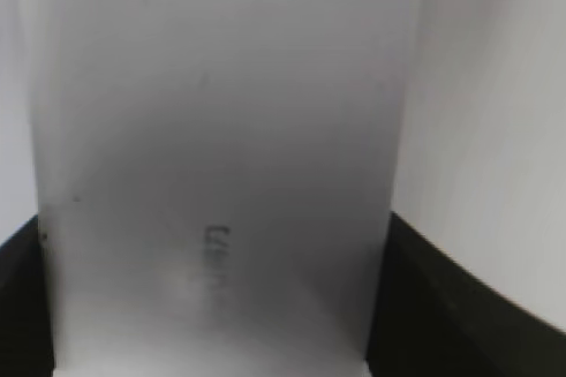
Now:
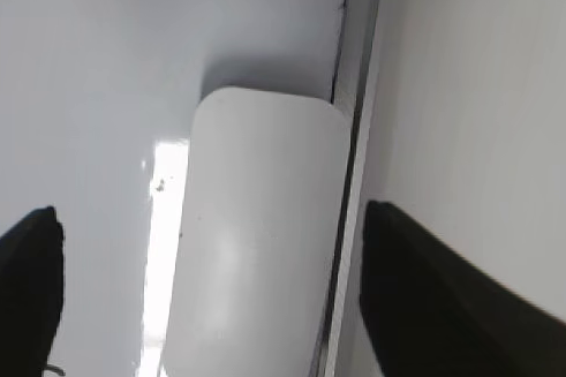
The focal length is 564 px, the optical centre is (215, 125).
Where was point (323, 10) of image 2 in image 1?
out of view
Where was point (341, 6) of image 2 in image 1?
out of view
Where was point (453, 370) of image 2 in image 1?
on the gripper
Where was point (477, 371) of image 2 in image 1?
on the gripper
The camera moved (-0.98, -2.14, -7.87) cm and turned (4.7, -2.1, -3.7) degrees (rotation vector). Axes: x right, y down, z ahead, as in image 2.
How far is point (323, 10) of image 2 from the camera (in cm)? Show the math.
In image 1: out of view, so can't triangulate
Estimated depth: about 22.8 cm
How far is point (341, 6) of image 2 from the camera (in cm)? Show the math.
In image 1: out of view, so can't triangulate
Estimated depth: about 22.8 cm
